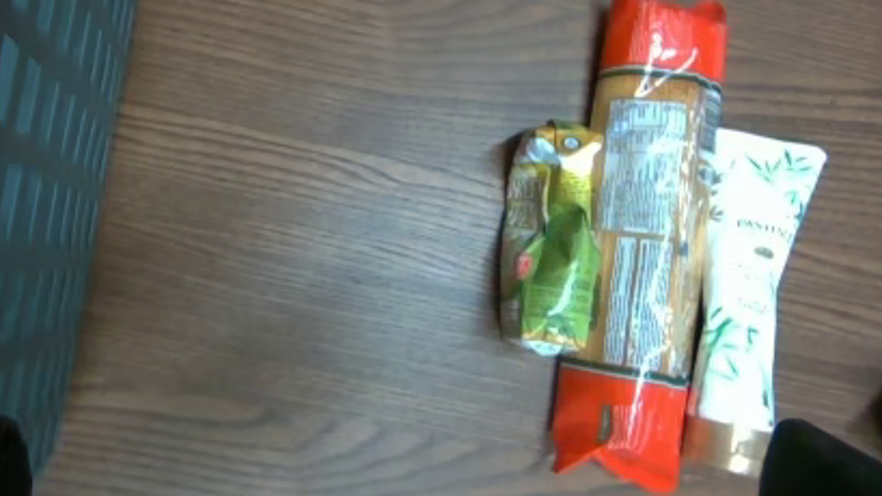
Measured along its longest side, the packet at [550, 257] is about 128mm.
